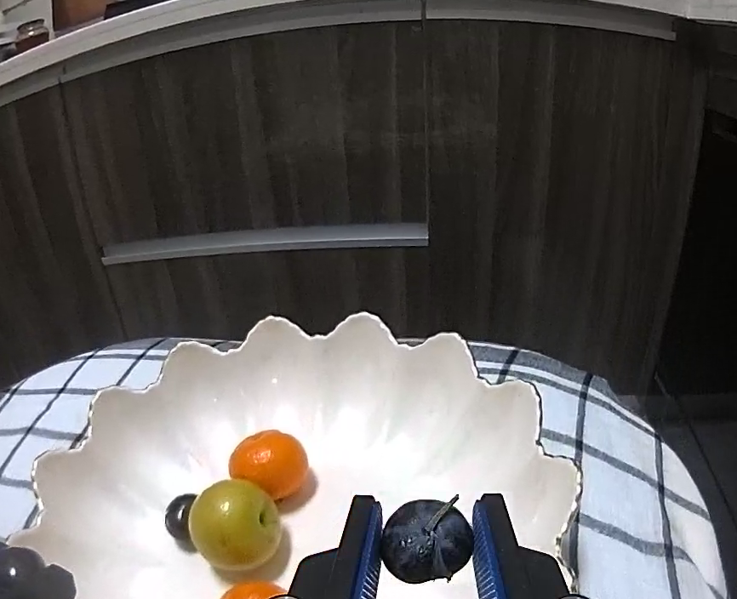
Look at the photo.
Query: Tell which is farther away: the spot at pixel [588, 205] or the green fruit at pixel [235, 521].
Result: spot at pixel [588, 205]
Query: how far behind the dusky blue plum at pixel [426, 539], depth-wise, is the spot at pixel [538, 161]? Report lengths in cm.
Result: 61.4
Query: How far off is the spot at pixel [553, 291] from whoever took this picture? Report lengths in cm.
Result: 82.4
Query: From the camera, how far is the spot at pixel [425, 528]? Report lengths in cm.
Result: 11.0
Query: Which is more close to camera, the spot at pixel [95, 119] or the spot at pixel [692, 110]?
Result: spot at pixel [692, 110]
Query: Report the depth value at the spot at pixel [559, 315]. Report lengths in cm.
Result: 84.5
